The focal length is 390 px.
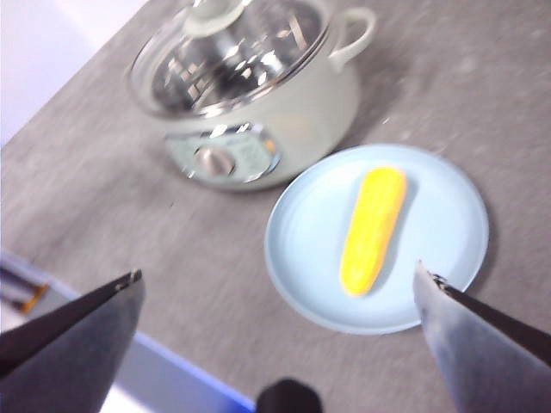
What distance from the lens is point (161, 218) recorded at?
49.3 centimetres

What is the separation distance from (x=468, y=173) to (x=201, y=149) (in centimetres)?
26.5

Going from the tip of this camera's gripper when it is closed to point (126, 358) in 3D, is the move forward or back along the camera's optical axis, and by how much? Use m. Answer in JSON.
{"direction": "back", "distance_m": 0.034}

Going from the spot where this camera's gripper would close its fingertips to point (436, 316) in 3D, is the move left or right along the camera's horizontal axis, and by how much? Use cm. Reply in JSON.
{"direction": "right", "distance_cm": 4.1}

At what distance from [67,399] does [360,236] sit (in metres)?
0.284

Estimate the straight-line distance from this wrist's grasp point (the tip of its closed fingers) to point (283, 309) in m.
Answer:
0.244

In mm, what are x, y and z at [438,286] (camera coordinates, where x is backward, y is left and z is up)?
(-108, -43, -23)

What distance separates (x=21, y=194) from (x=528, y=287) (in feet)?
2.290

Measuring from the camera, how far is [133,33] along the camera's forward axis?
0.861 meters

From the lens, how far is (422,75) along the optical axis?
0.482 metres

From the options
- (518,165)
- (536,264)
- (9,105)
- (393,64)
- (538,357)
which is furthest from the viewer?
(9,105)

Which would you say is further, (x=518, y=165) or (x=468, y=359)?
(x=518, y=165)

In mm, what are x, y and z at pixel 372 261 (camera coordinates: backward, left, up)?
(-328, -76, -48)

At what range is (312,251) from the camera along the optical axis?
0.386m

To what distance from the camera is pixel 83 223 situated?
1.759ft

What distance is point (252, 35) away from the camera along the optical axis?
1.651ft

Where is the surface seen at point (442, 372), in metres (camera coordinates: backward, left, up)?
(-0.100, -0.041, -0.043)

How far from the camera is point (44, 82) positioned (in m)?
1.302

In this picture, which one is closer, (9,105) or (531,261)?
(531,261)

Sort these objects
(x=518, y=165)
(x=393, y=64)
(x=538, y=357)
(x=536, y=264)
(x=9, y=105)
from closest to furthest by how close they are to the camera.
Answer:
(x=538, y=357)
(x=536, y=264)
(x=518, y=165)
(x=393, y=64)
(x=9, y=105)

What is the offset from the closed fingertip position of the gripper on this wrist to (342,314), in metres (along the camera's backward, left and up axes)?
(-0.203, -0.052, -0.069)

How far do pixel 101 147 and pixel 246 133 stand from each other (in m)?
0.378

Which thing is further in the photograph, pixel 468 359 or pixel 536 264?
pixel 536 264

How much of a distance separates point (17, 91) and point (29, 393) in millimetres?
1503

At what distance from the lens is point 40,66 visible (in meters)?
1.269

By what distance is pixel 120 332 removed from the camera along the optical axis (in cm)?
9.7

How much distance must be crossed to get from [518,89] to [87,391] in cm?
47.7
